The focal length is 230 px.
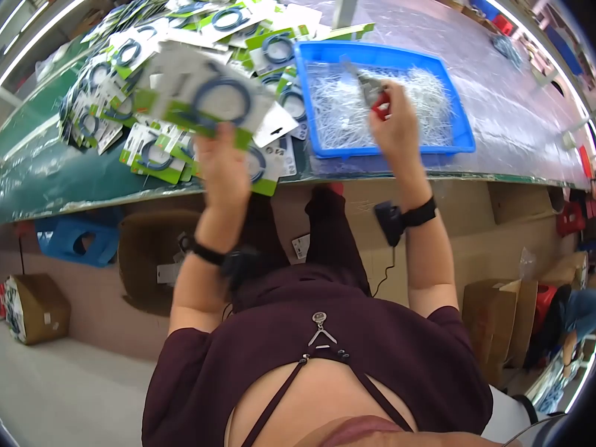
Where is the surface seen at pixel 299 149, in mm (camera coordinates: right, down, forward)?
(4, -159, 477)

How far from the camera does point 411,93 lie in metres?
0.427

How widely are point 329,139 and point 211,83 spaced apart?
0.290m

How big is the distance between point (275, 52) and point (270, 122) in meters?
0.199

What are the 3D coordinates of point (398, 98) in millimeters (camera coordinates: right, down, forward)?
(140, -168, 257)

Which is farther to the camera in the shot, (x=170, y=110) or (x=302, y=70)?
(x=302, y=70)

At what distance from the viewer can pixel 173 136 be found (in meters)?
0.408

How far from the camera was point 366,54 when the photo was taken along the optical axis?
0.446 meters

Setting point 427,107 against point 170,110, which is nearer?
point 170,110

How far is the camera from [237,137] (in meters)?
0.293

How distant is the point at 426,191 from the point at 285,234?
34.91 inches

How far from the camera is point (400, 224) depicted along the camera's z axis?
0.334 meters

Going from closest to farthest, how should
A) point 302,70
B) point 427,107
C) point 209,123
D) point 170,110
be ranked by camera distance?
point 170,110 < point 209,123 < point 302,70 < point 427,107

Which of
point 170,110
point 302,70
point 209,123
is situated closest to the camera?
point 170,110

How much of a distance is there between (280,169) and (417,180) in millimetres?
270

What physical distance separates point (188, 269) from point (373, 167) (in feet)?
1.374

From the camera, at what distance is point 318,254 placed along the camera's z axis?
685 millimetres

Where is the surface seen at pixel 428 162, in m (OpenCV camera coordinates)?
(0.315, -0.142, 0.472)

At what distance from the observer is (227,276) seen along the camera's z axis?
0.316 m

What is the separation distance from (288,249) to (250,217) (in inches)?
22.22

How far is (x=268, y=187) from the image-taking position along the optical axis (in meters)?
0.458

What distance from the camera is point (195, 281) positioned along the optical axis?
0.313 metres
